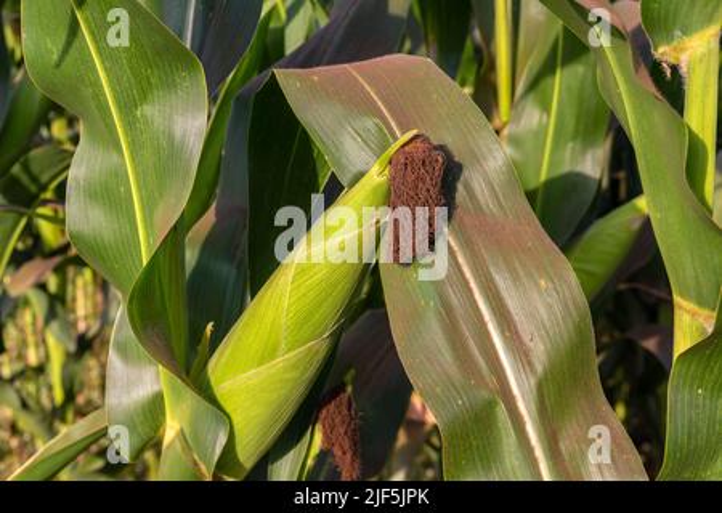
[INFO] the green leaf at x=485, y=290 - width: 108 mm.
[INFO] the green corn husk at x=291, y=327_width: 55 mm.
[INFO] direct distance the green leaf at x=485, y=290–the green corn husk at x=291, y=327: 132 mm.
